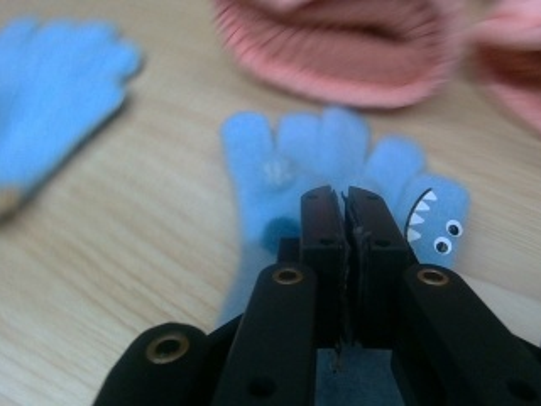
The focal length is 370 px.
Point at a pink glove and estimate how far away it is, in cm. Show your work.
Location: (354, 53)
Edge pixels: (234, 54), (457, 54)
Size in pixels = 457 - 234 = 223 px
True size ≈ 8.8 cm
Distance from the camera = focal length · true size / size in pixels = 370 · 8.8 / 223 = 14.6 cm
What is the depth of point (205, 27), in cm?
18.7
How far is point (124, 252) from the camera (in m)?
0.128
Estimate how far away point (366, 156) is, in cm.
13.4
